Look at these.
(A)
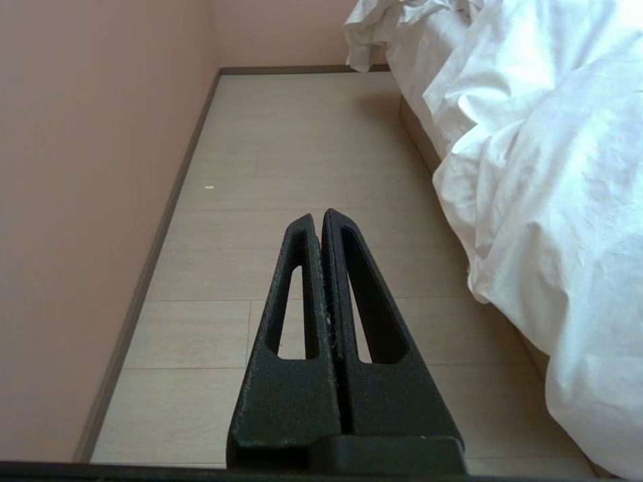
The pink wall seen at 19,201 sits 0.5 m from the camera.
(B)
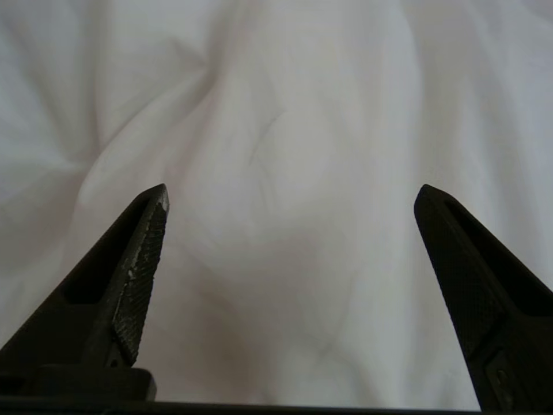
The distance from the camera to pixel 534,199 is 0.2 m.
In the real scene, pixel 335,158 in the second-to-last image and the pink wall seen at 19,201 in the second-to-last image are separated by 1.1 m, point to point.
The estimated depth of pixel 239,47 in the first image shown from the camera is 2.1 m.
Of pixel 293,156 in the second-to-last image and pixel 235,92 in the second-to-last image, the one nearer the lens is pixel 293,156 in the second-to-last image.
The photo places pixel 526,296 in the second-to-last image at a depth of 0.5 m.
